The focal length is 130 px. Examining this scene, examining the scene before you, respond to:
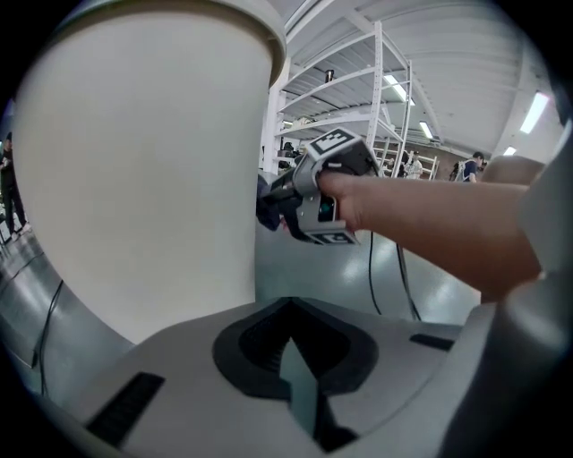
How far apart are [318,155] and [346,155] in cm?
3.6

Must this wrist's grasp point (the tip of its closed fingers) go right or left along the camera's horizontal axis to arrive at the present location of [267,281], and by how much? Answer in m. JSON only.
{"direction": "left", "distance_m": 0.065}

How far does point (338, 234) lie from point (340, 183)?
0.059 meters

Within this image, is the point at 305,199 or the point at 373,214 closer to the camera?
the point at 373,214

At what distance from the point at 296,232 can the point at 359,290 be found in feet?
0.943

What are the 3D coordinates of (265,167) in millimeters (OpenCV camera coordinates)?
(-443, -1247, 2518)

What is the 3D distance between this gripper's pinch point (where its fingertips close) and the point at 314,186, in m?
0.115

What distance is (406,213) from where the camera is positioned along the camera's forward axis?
3.95 inches

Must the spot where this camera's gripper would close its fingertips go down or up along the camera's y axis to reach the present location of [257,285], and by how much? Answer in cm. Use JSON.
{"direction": "down", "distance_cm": 9.5}

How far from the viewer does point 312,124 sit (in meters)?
1.249

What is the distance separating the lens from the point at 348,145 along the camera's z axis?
136 millimetres

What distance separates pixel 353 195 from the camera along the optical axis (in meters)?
0.139

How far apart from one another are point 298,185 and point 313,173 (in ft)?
0.077

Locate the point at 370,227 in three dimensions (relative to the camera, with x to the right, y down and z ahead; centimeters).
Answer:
(9.2, -0.3, 13.8)

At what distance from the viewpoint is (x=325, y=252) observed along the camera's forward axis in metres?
0.497

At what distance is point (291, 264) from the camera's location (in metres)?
0.428

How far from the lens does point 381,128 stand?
0.818 meters

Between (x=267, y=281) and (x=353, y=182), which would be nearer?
(x=353, y=182)

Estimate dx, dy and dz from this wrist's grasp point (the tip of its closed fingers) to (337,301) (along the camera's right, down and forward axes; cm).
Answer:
(12.0, 13.2, 20.5)

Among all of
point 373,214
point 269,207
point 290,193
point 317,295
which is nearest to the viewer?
point 373,214

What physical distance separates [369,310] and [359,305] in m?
0.031

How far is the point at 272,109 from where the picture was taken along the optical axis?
75.75 inches

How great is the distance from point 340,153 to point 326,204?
0.066m

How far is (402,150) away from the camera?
3.149ft

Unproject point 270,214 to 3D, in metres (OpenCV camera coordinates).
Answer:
(-0.030, -0.028, 0.233)

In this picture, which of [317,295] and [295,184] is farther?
[317,295]

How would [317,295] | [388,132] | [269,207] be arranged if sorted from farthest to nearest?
[388,132]
[317,295]
[269,207]
